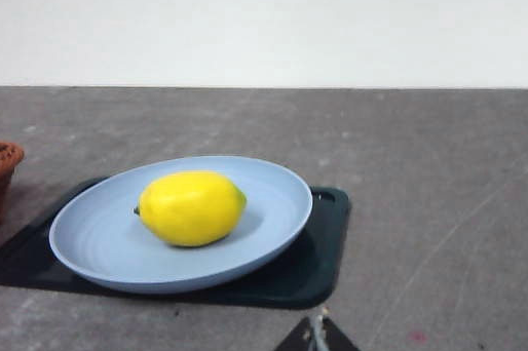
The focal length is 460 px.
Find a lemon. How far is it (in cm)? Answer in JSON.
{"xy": [190, 206], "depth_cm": 33.1}
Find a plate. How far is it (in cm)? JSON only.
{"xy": [276, 216], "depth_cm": 38.9}
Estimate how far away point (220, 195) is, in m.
0.343
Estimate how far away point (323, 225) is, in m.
0.391
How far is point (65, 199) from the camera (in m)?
0.434
